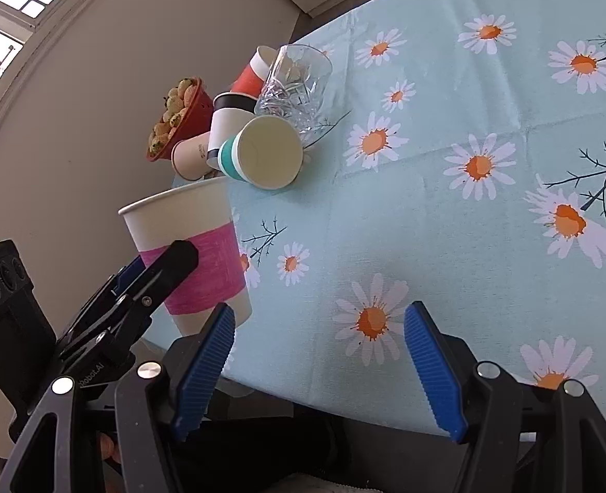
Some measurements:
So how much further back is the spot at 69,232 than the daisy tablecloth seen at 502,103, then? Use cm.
45.5
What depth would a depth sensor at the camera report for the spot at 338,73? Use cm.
34.2
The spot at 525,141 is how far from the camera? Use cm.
17.1
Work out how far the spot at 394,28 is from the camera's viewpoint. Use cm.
29.9
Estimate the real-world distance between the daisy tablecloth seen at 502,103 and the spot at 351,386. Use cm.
24.1
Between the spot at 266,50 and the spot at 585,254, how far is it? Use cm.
41.5
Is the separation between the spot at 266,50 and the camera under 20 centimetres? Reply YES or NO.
NO
